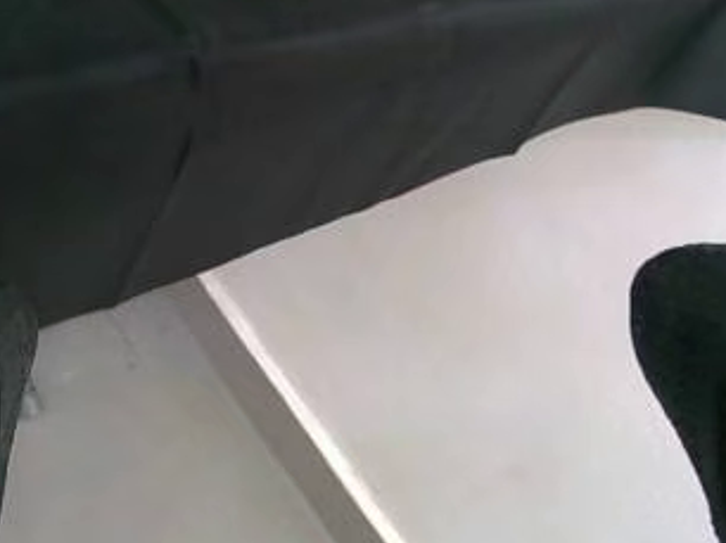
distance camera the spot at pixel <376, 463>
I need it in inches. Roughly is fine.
About 38 in.
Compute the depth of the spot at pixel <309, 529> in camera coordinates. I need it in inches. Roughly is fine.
About 39 in.
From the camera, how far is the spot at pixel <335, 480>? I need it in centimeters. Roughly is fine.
About 98 cm.
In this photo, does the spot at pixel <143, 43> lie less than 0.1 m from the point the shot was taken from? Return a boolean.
False
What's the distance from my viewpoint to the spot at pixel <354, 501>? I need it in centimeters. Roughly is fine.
About 98 cm.
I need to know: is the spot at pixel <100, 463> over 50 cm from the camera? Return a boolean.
True
